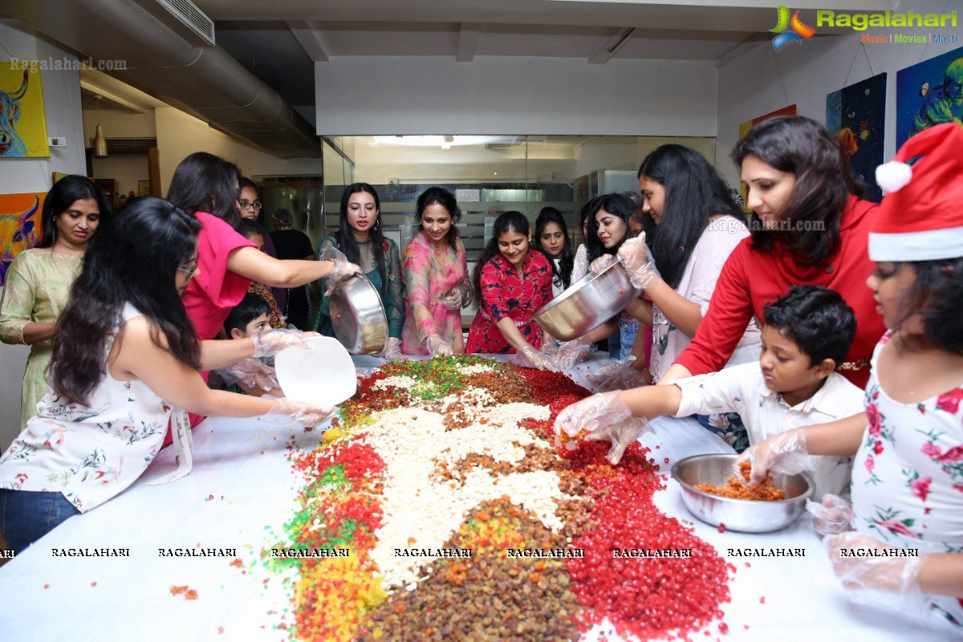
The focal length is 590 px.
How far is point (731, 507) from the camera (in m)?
1.290
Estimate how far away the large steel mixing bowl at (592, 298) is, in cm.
207.0
